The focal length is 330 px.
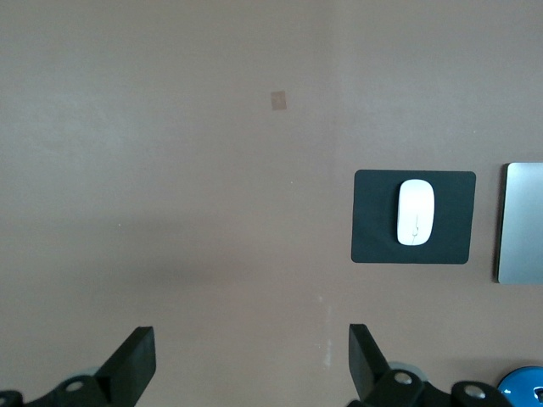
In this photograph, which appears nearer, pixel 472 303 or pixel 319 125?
pixel 319 125

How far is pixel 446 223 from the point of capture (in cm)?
56.7

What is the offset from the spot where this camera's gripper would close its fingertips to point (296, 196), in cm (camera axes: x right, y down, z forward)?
(4.8, -8.1, 39.8)

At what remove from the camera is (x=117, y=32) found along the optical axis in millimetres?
524

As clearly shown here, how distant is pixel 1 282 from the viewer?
59.3 cm

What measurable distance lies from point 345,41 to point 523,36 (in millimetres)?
282

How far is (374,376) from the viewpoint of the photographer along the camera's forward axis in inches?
4.45

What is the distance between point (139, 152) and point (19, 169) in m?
0.212

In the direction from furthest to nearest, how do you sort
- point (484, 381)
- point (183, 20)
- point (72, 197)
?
point (484, 381) > point (72, 197) > point (183, 20)

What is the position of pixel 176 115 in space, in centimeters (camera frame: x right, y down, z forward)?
(-16.3, -15.2, 54.3)

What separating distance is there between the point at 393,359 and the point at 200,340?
14.16 inches

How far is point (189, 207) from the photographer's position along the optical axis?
56.7 centimetres

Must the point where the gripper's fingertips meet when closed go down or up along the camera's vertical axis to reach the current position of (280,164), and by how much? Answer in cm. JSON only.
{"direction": "up", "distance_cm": 13.5}

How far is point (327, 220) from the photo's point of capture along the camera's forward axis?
0.568 metres

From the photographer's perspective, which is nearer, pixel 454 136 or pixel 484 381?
pixel 454 136

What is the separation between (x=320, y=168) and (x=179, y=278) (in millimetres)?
316

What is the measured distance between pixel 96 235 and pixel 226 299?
25.8cm

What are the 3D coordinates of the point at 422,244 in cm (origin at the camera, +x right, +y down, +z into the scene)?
(26.1, 6.6, 57.4)

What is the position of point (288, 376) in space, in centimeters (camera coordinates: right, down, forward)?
(2.6, 32.0, 61.6)

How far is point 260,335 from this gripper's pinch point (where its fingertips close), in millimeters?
472

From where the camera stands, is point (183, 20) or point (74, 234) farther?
point (74, 234)

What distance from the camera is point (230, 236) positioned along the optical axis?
574 millimetres

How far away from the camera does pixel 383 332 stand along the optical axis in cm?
60.0

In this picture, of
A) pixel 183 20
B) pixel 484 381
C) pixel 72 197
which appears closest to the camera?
pixel 183 20

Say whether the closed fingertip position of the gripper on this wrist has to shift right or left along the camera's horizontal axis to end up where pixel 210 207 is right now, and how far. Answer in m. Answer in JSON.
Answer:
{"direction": "left", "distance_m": 0.099}

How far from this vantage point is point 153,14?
51.9 cm

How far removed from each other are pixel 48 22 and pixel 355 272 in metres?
0.654
